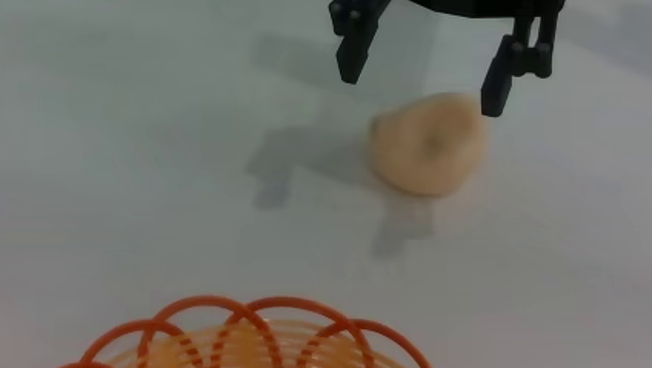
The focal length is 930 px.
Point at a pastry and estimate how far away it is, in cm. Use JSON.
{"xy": [426, 145], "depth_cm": 50.8}
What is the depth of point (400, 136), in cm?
51.1
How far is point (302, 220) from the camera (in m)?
0.483
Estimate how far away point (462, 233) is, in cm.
48.7
